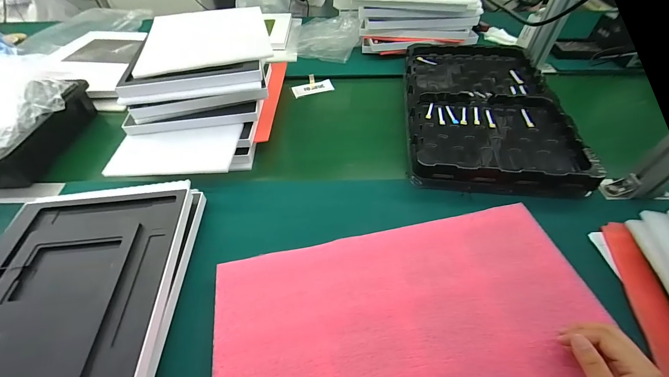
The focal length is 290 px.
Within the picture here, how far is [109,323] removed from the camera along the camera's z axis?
34.3cm

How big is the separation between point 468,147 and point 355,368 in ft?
1.422

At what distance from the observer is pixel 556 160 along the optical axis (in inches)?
20.31

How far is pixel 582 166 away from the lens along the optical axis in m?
0.499

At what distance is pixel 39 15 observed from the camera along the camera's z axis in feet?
3.798

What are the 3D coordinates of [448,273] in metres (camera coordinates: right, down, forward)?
(0.157, 0.117, 0.405)

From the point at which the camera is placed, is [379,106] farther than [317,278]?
Yes

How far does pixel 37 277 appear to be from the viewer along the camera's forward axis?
380mm

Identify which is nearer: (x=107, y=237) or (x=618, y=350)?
(x=618, y=350)

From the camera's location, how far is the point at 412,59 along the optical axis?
75.0cm

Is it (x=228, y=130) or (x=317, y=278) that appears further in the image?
(x=228, y=130)

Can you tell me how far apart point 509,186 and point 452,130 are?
16.5cm

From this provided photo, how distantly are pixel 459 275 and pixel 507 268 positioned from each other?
0.071 metres

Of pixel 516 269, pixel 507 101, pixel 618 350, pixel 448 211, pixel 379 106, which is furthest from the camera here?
pixel 379 106

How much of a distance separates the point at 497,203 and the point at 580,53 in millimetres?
627

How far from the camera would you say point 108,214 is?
445mm

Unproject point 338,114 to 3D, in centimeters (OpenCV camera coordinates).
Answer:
(1.2, -23.1, 92.0)

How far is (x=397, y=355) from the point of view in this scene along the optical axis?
34.3cm

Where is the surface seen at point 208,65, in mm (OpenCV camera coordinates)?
(-228, -221, 528)

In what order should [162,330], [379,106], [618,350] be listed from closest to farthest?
[618,350]
[162,330]
[379,106]

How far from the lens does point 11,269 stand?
15.09 inches

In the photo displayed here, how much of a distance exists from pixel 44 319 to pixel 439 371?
46.5 centimetres

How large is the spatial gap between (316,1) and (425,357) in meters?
1.228
